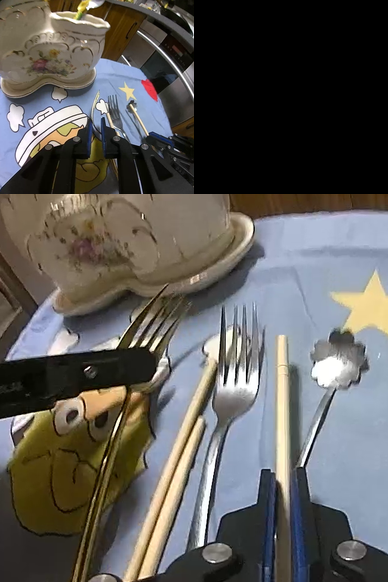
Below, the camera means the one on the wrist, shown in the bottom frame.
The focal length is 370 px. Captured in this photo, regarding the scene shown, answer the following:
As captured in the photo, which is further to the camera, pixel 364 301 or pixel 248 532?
pixel 364 301

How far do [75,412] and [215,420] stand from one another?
10.6cm

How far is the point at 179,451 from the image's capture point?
0.565 feet

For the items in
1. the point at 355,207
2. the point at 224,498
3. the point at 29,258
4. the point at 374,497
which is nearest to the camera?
the point at 374,497

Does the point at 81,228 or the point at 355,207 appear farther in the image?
the point at 355,207

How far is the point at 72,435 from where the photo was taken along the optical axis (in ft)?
0.723

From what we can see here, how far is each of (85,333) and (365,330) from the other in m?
0.215

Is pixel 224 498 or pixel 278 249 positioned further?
pixel 278 249

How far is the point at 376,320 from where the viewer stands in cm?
17.1

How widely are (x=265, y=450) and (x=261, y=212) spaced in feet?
3.567

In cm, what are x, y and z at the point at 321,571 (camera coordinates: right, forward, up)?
(2.7, 7.1, -4.2)

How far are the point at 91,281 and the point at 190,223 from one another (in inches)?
3.97

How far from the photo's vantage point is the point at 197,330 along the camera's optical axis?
230 mm

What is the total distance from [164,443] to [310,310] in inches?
4.25

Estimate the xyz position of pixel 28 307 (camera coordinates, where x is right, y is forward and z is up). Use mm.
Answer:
(-287, 570, 132)

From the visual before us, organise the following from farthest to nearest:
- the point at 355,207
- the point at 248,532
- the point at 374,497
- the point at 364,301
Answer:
the point at 355,207 → the point at 364,301 → the point at 374,497 → the point at 248,532

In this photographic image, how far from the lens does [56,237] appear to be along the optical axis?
0.763ft

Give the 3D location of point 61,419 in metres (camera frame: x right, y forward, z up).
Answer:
(-0.090, 0.236, -0.021)

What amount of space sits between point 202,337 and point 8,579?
18.9 cm

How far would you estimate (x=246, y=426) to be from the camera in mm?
168

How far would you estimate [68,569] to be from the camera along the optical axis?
0.162 meters

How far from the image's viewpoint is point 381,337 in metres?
0.164

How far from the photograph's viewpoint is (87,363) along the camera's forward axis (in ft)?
0.537
